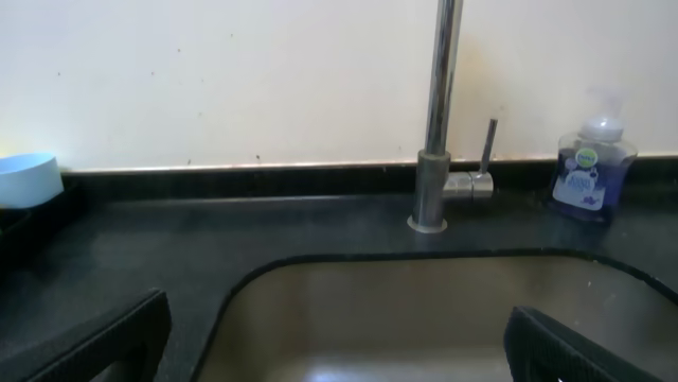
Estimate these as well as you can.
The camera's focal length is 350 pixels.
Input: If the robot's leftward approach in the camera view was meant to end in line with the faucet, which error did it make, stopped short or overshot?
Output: Overshot.
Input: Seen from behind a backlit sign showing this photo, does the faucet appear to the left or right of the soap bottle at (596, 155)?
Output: Right.
